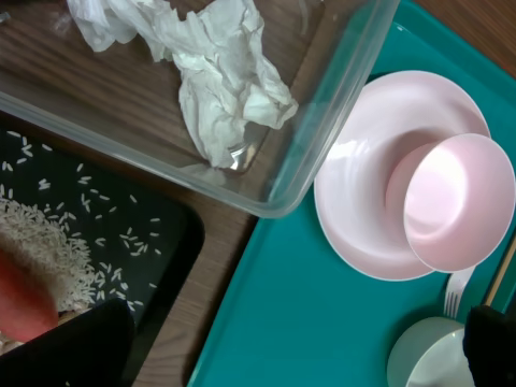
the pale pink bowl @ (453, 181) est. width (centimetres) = 11
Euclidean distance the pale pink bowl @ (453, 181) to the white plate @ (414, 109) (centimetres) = 8
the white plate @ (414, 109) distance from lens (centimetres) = 32
